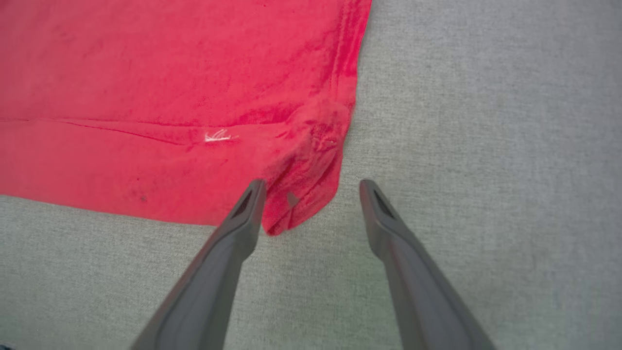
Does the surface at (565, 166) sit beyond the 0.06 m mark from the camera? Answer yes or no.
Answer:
Yes.
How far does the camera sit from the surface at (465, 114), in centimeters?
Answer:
14.6 cm.
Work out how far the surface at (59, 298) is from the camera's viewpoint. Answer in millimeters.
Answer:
150 mm.
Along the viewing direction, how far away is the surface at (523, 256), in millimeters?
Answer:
131 mm.
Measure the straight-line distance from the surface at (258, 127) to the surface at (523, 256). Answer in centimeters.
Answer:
17.3 cm.
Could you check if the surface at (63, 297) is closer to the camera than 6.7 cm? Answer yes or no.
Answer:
No.
